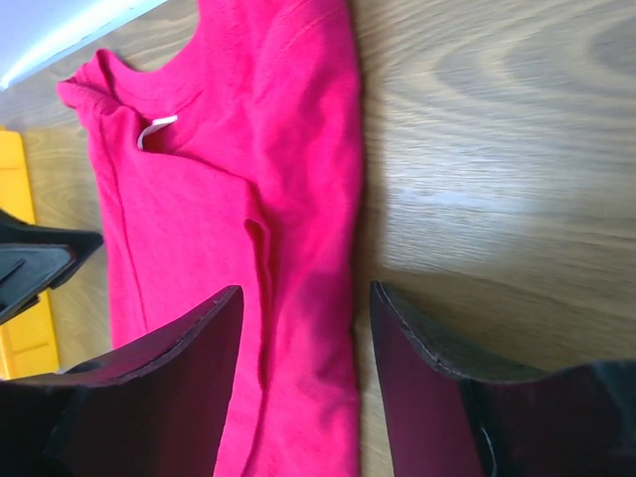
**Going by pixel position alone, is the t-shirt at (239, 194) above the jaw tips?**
yes

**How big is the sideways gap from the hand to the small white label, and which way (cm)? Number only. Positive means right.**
-9.0

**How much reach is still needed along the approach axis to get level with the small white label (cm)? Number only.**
12.4

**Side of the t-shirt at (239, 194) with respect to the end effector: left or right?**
left

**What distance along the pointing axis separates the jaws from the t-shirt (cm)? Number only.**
5.3

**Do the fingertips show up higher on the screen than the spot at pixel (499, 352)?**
yes

